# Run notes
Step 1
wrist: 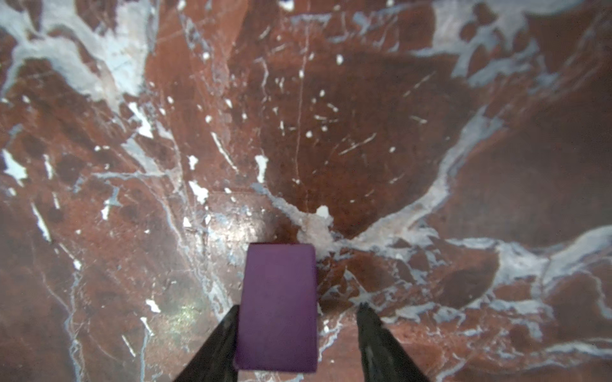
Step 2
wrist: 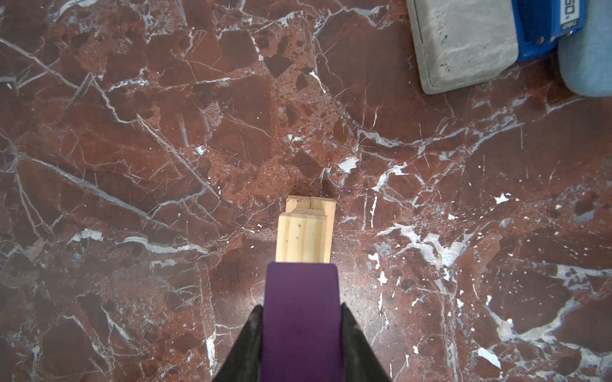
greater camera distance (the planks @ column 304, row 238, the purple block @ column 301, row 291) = planks
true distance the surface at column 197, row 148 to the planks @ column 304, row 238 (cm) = 19.5
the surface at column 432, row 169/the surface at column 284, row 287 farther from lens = surface at column 432, row 169
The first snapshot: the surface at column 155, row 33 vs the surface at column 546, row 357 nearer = surface at column 155, row 33
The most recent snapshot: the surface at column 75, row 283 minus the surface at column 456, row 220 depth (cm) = 6.4
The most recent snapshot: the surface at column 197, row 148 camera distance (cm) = 25.8
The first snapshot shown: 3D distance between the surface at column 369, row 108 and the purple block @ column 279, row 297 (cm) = 7.2
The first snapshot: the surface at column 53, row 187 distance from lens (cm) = 9.4
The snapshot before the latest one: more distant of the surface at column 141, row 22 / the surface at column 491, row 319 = surface at column 491, row 319
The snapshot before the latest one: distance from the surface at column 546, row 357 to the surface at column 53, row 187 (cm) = 23.3
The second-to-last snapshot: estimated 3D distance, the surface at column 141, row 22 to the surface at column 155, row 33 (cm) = 0.5
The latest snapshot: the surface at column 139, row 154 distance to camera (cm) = 26.8
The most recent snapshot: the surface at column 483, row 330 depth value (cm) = 22.8
